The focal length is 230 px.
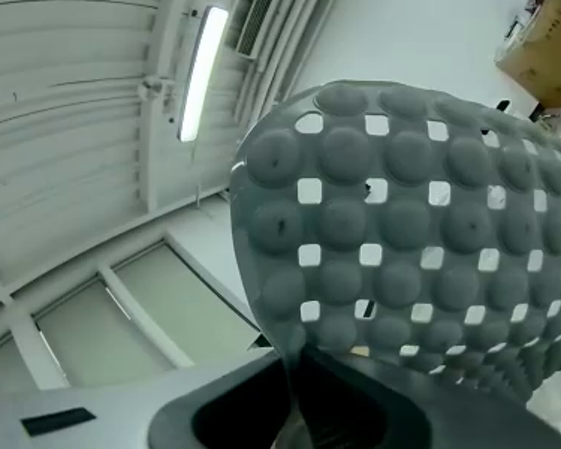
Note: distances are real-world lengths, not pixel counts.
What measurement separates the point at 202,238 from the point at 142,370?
5.067ft

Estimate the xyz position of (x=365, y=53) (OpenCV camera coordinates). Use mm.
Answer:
(890, -1871, 2030)

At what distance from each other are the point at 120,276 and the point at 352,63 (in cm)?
338.1

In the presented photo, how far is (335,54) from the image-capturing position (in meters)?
2.202

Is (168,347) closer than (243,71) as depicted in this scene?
Yes

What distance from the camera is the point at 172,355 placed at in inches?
63.74

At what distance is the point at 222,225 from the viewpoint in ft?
9.644

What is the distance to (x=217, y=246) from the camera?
2658 mm

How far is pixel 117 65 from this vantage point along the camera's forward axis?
1.336 m

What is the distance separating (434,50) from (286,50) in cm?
154.2

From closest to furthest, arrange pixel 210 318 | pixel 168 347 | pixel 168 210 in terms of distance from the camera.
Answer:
pixel 168 347 < pixel 210 318 < pixel 168 210

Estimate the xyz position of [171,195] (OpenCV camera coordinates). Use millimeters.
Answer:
(-1371, -370, 2713)

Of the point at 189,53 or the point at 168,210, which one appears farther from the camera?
the point at 168,210

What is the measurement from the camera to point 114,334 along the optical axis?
5.453 ft

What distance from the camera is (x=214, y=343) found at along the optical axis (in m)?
1.973

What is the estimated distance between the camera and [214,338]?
6.581ft

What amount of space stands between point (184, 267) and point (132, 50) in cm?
215.2
